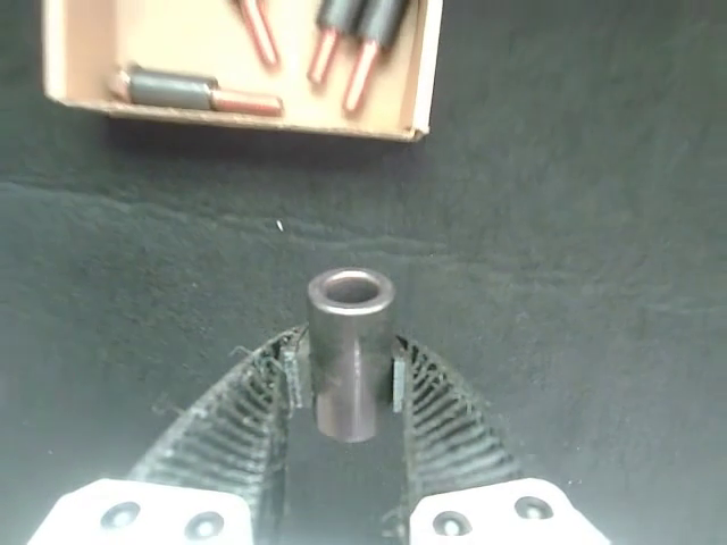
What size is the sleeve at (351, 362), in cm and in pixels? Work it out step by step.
Real size ≈ 4.2 cm
Endpoints: (351, 268), (351, 442)
Size in pixels = 442 − 268 = 174 px
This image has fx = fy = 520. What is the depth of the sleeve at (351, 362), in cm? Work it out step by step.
Depth = focal length × real size / size in pixels = 520 × 4.2 / 174 = 12.6 cm
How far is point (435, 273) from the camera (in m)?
0.264
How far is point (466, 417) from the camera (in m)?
0.098
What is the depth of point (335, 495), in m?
0.282
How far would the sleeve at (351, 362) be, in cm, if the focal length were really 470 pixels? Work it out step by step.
Depth = focal length × real size / size in pixels = 470 × 4.2 / 174 = 11.3 cm
